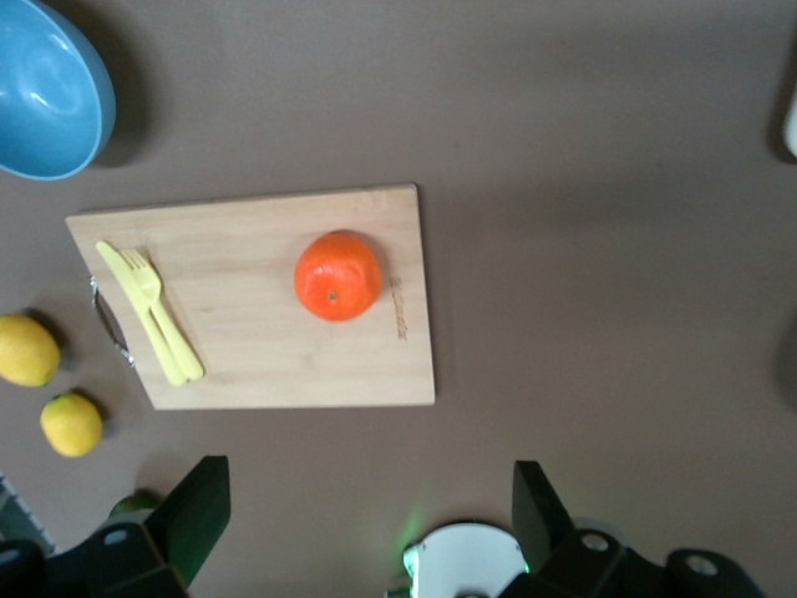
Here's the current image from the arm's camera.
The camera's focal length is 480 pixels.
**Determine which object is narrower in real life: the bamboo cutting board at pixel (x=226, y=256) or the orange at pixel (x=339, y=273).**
orange

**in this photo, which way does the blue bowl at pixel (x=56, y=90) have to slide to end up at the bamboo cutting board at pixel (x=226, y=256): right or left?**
right

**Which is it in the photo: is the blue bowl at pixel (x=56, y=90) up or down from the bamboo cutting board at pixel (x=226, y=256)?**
up

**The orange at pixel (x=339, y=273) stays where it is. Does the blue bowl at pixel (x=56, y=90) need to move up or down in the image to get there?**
down

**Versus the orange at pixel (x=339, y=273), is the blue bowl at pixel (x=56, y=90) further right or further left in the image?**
left

